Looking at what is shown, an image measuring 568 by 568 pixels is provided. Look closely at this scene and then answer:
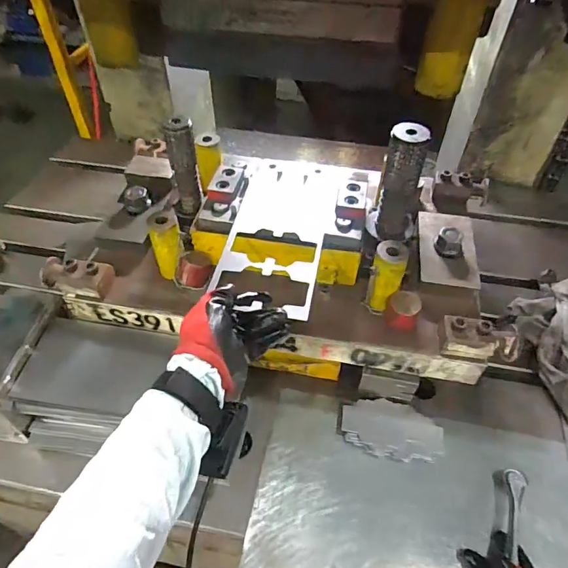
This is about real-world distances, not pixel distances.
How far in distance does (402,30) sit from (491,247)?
1.815 ft

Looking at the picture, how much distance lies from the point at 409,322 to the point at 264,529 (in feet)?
1.02

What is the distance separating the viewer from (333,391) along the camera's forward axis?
2.208 ft

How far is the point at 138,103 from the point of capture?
3.384 feet

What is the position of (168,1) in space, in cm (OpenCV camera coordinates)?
(-10.3, -25.3, 39.7)

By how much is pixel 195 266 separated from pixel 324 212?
192 millimetres

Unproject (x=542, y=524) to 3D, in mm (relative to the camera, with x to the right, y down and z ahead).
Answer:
(323, 300, 553)

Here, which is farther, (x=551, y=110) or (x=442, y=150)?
(x=442, y=150)

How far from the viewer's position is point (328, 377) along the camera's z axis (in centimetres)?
67.4

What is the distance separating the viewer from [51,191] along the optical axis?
3.410ft

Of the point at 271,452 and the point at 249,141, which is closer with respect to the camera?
the point at 271,452

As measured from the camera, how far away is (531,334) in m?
0.72

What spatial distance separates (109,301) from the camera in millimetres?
629

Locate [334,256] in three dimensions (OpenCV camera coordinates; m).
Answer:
(0.069, -0.038, 0.611)

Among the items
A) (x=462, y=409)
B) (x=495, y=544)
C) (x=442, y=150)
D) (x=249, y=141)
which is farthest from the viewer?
(x=249, y=141)

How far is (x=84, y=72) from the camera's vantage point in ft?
3.89

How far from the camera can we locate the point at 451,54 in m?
0.36

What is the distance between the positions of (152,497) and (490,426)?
1.665ft

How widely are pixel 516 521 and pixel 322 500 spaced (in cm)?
22.9

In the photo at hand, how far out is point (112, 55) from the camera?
0.42 m

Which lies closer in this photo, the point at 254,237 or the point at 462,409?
the point at 254,237

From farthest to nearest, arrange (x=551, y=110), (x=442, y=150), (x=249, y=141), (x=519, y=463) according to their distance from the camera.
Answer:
(x=249, y=141), (x=442, y=150), (x=551, y=110), (x=519, y=463)

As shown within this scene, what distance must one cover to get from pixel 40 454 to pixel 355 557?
0.45 m
